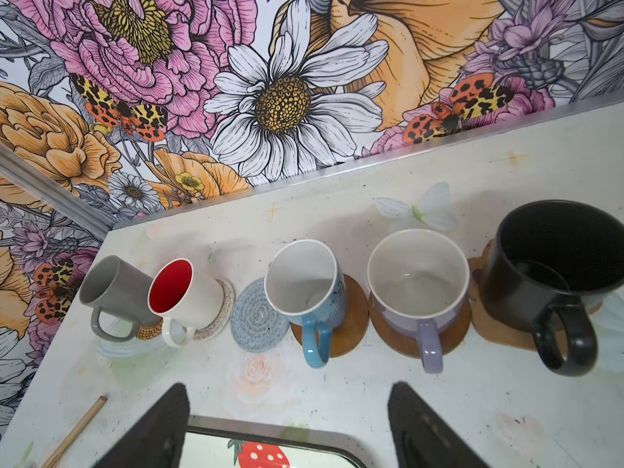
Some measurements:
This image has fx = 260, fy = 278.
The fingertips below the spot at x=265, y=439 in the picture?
No
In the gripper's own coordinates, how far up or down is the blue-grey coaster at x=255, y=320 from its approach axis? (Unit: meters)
0.184m down
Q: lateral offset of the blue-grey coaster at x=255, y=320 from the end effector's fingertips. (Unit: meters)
0.046m to the left
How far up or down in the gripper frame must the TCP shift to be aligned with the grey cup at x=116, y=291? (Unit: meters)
0.150m down
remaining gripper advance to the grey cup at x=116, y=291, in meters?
0.273m
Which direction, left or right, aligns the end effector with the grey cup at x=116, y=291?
Left
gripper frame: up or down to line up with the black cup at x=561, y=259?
Down
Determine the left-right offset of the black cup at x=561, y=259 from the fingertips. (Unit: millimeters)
266mm to the right
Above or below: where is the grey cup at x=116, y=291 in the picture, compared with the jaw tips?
Above
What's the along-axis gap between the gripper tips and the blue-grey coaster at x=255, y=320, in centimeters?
24.8cm
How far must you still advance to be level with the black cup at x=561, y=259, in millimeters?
156mm
